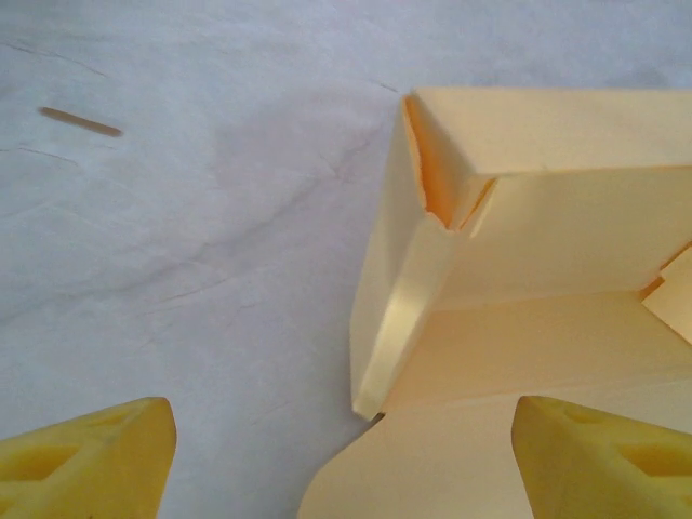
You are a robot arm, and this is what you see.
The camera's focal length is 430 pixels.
How far away does the surface at [502, 151] sit from the point where this was shot? Answer in millimeters. Reply in plain English. -> From where the picture was taken, the surface at [502, 151] is about 81mm away.
How far away does the surface at [438, 252] sit from the point where this was shot? Answer in millimeters. Reply in plain English. -> From where the picture was taken, the surface at [438, 252] is about 86mm away.
How far away does the surface at [255, 205] sit from the point where this was shot? Answer in millimeters. Reply in plain English. -> From where the picture was taken, the surface at [255, 205] is about 193mm away.
How far away does the surface at [684, 274] sit from the point where this was shot? Answer in millimeters. Reply in plain English. -> From where the picture was taken, the surface at [684, 274] is about 177mm away.
How far away does the surface at [479, 308] sit from the point where this was shot? Answer in millimeters. Reply in plain English. -> From where the picture was taken, the surface at [479, 308] is about 185mm away.
How far away does the surface at [515, 278] sit from the point where this was shot? Answer in millimeters. Reply in plain English. -> From where the picture was taken, the surface at [515, 278] is about 173mm away.
what depth is the surface at [661, 281] at
Answer in millimeters. Reply in plain English. -> Seen from the camera, the surface at [661, 281] lies at a depth of 189mm.
Please determine how far apart the surface at [255, 205] and the surface at [479, 308] are. Answer in millimeters. Reply in plain English. -> The real-world distance between the surface at [255, 205] and the surface at [479, 308] is approximately 109mm.
